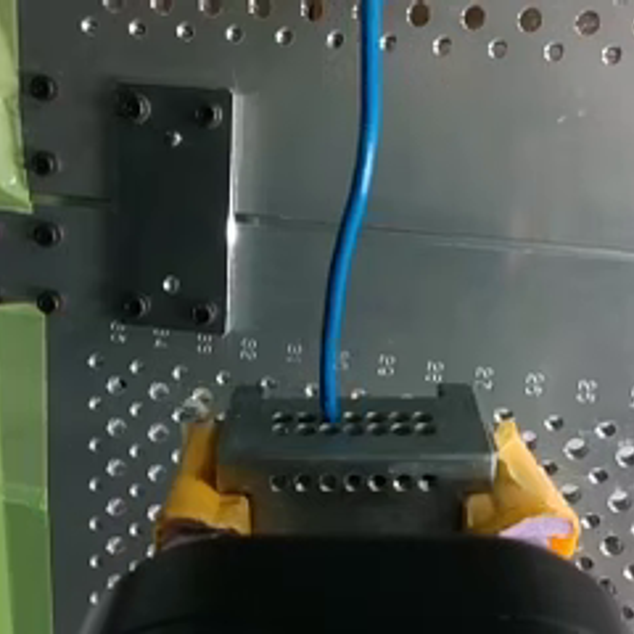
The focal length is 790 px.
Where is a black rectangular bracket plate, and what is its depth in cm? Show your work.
Location: (170, 125)
Opposite edges: (171, 88), (171, 328)
Apparent size = 328 - 88 = 240 px
True size ≈ 9.7 cm
Depth = focal length × true size / apparent size = 790 × 9.7 / 240 = 31.9 cm
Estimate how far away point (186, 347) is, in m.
0.345
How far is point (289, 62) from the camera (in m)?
0.305
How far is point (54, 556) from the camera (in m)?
0.386
